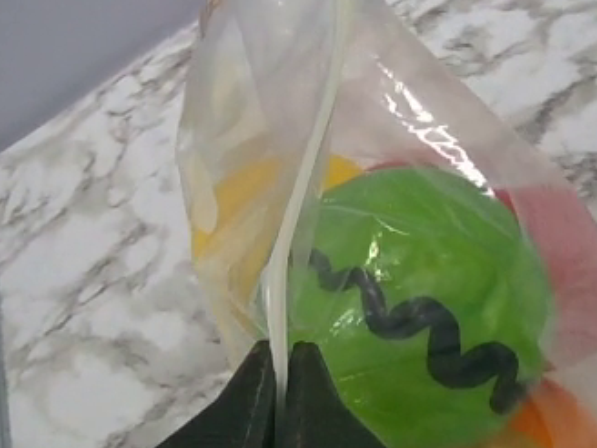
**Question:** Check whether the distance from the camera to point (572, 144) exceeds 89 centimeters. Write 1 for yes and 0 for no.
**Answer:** 0

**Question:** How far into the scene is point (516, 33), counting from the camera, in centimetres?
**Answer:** approx. 49.5 centimeters

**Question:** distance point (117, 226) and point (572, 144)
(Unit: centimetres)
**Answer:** approx. 36.5 centimeters

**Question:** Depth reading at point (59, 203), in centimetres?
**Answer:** approx. 65.1 centimeters

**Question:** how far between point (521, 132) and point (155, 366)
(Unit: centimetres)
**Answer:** approx. 31.2 centimeters

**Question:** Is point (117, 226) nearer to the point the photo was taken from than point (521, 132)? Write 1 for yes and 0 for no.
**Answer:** 0

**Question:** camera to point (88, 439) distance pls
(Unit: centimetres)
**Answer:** approx. 54.0 centimeters

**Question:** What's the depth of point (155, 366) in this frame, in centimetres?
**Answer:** approx. 53.5 centimeters

